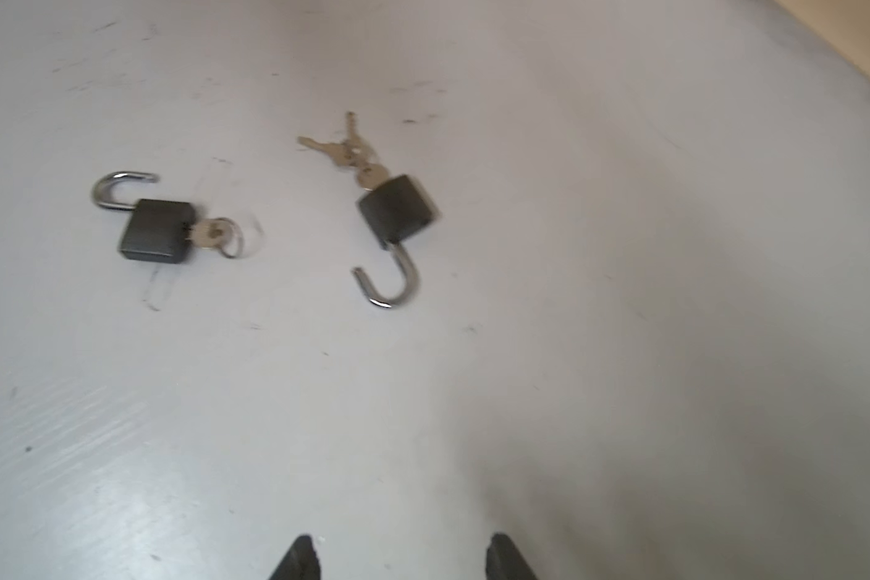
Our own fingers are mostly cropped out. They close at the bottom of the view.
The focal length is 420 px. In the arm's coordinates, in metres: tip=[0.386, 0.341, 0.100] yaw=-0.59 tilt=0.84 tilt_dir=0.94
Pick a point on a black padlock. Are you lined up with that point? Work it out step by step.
Black padlock: at (156, 240)
Going straight down, the gripper lands at: (390, 529)
Gap right in the image ≈ -0.120 m
Gap up in the image ≈ 0.127 m
Image right, in the arm's axes = (cos(yaw), sin(yaw)) = (cos(-0.59), sin(-0.59)) = (0.831, -0.556)
Image up, in the arm's axes = (-sin(yaw), cos(yaw)) = (0.556, 0.831)
Move = gap right · image right + gap up · image up = -0.120 · (0.831, -0.556) + 0.127 · (0.556, 0.831) = (-0.029, 0.172) m
Goal = tip + move = (0.386, 0.341) + (-0.029, 0.172) = (0.357, 0.513) m
Distance to move = √((-0.029)² + 0.172²) = 0.174 m
Lined up (within 0.02 m)? 0.174 ≥ 0.02, so no
